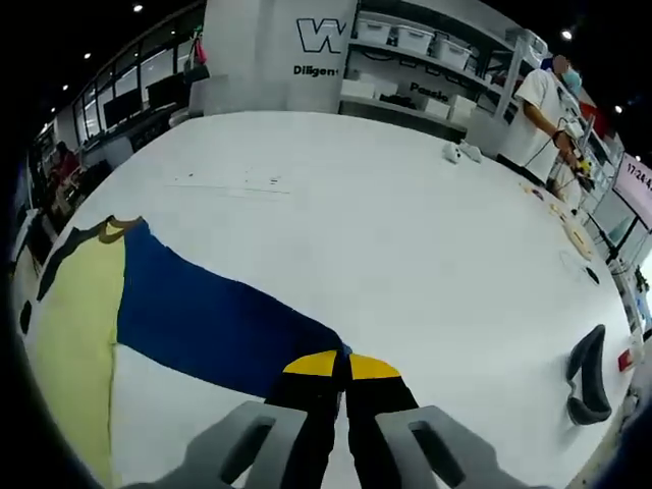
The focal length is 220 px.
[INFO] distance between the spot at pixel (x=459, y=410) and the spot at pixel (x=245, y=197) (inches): 15.9
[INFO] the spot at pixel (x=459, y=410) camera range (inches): 5.8
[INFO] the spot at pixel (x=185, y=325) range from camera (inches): 6.6
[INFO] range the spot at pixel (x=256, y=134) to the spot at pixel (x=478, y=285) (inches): 24.9
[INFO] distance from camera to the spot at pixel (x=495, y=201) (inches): 17.4
